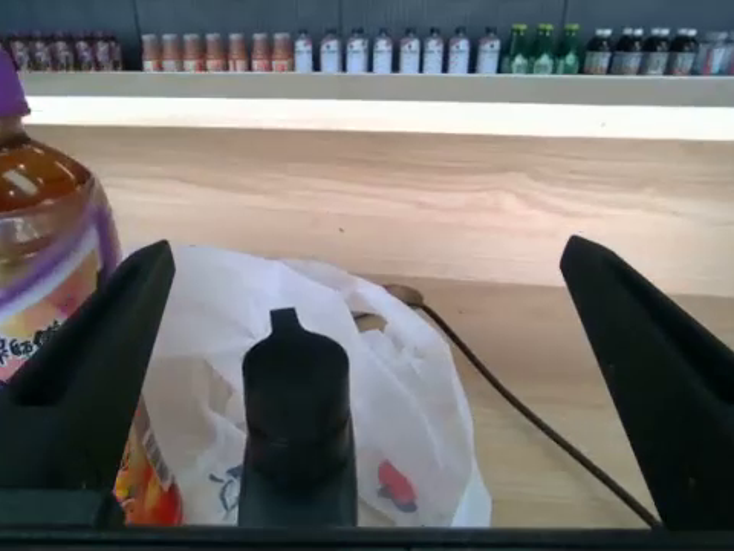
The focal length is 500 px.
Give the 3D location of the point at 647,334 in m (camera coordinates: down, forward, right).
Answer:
(0.011, 0.098, 0.052)

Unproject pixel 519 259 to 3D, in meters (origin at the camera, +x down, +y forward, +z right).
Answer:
(-0.014, 0.462, 0.134)

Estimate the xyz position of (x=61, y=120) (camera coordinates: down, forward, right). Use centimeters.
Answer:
(-10.2, 31.9, -20.0)

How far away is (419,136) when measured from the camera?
418mm

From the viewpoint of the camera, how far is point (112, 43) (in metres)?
1.633

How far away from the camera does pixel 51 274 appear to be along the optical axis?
0.147 m

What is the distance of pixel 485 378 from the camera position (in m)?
0.360

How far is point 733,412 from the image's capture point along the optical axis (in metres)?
0.080

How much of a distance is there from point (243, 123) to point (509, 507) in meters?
0.271

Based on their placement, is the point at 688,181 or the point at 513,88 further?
the point at 688,181

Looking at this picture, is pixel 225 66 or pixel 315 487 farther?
pixel 225 66

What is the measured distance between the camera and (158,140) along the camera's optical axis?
17.04 inches

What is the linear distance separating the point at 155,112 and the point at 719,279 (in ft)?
1.543

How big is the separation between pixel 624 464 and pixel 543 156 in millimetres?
235

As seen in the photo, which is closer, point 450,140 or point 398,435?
point 398,435

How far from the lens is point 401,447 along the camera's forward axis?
0.866 feet

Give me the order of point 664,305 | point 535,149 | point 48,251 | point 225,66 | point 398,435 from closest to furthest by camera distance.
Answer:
point 664,305
point 48,251
point 398,435
point 535,149
point 225,66

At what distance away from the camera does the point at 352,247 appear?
47.0cm

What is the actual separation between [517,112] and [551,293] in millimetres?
207

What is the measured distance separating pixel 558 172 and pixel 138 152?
0.360 metres

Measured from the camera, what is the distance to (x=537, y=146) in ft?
1.360

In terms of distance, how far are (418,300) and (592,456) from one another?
18.7 centimetres

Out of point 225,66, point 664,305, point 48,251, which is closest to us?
point 664,305
